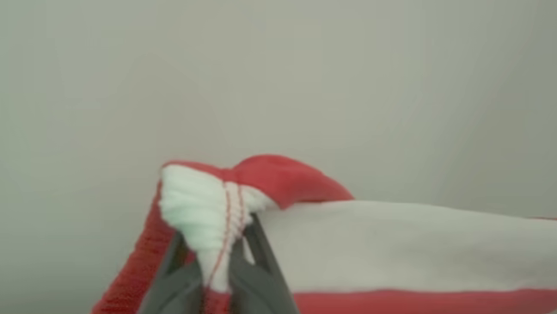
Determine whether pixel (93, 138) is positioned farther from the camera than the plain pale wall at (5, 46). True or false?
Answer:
true
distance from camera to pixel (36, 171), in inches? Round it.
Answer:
about 13 in
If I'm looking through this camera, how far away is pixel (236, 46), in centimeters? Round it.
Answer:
about 38 cm
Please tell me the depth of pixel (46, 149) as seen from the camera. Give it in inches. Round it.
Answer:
about 13 in
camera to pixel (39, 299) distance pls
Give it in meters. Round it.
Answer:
about 0.37 m
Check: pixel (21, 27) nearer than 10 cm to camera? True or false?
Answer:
false
